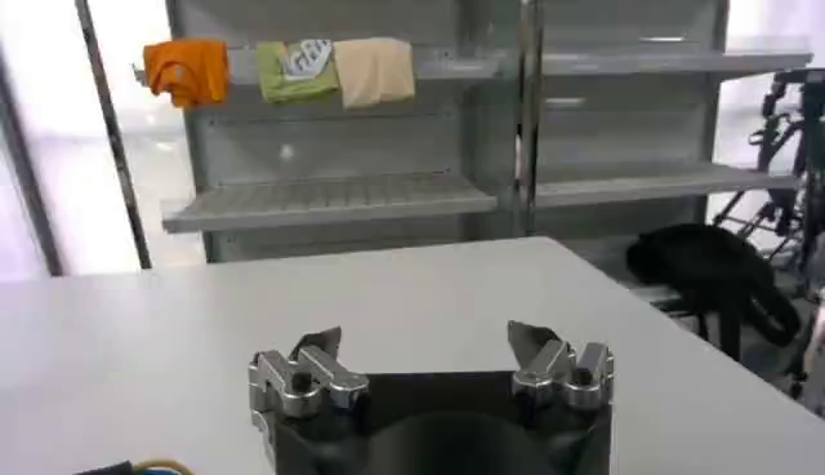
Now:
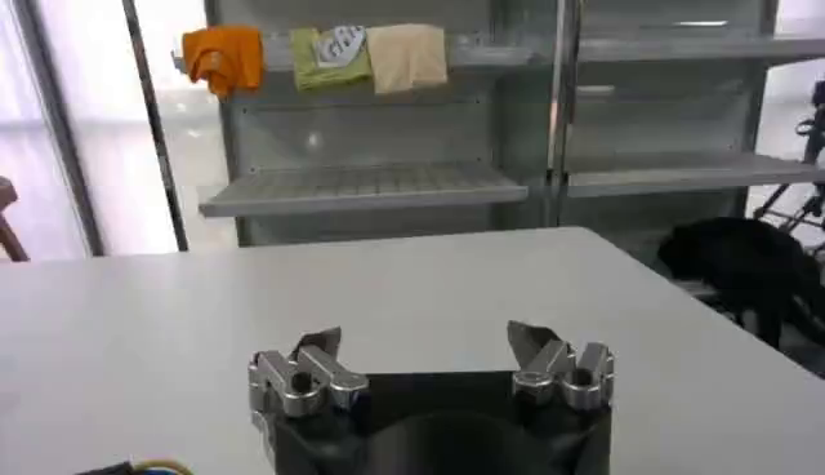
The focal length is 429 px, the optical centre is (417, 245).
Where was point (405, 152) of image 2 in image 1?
[375, 165]
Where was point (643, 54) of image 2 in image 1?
[604, 68]
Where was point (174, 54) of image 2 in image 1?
[135, 67]
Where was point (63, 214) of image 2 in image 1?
[16, 233]
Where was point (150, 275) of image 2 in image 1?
[104, 296]
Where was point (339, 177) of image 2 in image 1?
[309, 190]
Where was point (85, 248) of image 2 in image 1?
[43, 268]
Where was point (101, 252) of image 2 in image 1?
[59, 272]
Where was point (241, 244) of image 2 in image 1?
[210, 260]
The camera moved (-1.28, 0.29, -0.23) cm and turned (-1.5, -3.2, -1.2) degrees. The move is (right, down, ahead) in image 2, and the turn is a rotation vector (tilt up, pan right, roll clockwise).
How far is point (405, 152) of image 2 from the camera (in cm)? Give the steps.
Same point in image 1: (375, 165)
Lens distortion: small
Corrected for the turn = (375, 165) rotated by (1.5, 3.2, 1.2) degrees = (401, 153)
Disparity in x = 401 - 405 = -4 px, too small to triangulate
Depth by eye ≈ 151.9 cm
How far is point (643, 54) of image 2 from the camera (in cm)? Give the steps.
Same point in image 1: (604, 68)
Lens distortion: small
Corrected for the turn = (604, 68) rotated by (1.5, 3.2, 1.2) degrees = (640, 54)
Disparity in x = 640 - 643 = -3 px, too small to triangulate
Depth by eye ≈ 112.3 cm
